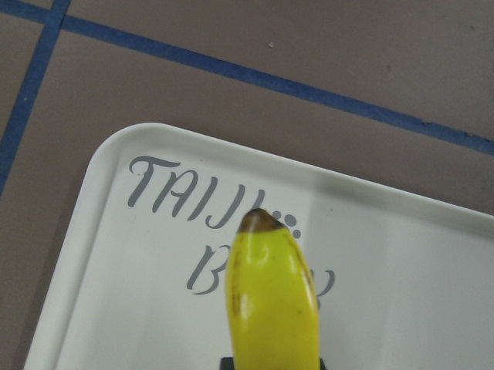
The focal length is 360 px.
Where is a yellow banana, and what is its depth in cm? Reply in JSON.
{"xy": [272, 301], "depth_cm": 12.2}
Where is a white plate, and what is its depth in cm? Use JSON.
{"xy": [400, 260], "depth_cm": 21.4}
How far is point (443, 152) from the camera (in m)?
0.230
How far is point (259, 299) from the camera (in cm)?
12.2
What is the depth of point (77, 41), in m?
0.212
